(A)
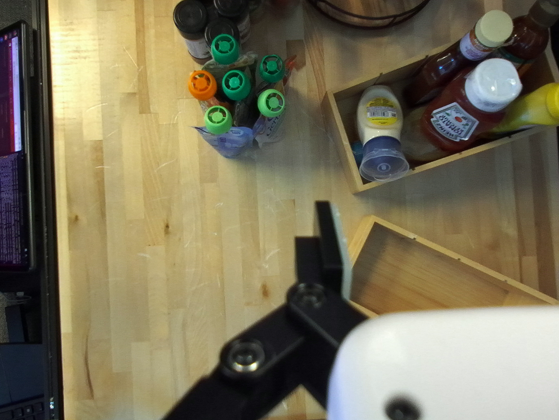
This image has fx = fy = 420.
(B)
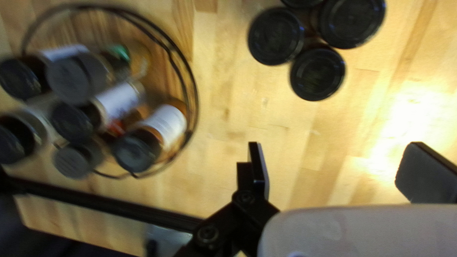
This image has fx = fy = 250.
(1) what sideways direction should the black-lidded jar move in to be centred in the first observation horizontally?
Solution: Right.
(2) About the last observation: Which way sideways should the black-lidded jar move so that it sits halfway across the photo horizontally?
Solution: Left.
